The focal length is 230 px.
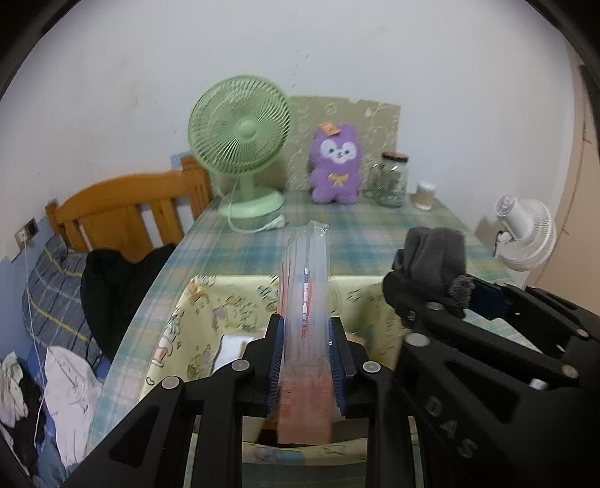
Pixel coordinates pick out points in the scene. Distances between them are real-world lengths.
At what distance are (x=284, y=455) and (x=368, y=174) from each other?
2.252 feet

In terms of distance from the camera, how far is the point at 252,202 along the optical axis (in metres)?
0.555

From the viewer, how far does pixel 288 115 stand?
41.5 centimetres

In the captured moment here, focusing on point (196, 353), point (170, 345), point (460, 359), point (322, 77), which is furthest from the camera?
point (322, 77)

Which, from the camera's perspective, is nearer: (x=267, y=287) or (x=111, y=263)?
(x=267, y=287)

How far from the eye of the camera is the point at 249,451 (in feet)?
0.312

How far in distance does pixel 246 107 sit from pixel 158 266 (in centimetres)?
61.6

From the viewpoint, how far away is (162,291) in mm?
336

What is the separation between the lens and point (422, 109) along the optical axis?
1.655ft

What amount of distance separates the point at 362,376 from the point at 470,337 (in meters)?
0.039

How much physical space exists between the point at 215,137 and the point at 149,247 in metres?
0.604

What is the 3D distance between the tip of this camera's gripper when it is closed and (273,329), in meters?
0.032

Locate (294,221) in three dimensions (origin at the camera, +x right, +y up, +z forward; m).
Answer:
(-0.017, 0.092, 0.514)

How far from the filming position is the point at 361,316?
0.768 ft

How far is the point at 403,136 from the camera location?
1.856 feet

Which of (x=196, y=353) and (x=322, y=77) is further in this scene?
(x=322, y=77)

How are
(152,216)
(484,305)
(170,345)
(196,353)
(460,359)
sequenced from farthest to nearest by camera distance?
1. (152,216)
2. (196,353)
3. (170,345)
4. (484,305)
5. (460,359)

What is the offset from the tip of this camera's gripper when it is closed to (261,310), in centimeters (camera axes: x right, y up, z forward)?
(-4.1, -1.3, 9.7)

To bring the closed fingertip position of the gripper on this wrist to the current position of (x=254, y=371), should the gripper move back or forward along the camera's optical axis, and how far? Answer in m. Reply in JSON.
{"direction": "back", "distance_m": 0.057}

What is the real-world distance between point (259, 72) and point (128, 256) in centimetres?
83.5

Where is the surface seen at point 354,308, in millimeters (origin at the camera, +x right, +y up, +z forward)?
(53, -46, 229)

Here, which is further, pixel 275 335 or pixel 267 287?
pixel 267 287

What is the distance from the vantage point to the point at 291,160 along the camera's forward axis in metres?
0.620

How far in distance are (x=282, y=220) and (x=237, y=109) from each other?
0.250 meters

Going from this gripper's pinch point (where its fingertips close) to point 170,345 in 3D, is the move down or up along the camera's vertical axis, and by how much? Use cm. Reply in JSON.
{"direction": "down", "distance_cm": 3.2}

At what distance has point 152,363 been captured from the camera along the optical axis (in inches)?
5.36

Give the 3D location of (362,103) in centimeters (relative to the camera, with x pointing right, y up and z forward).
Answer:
(16.6, 44.2, 51.3)
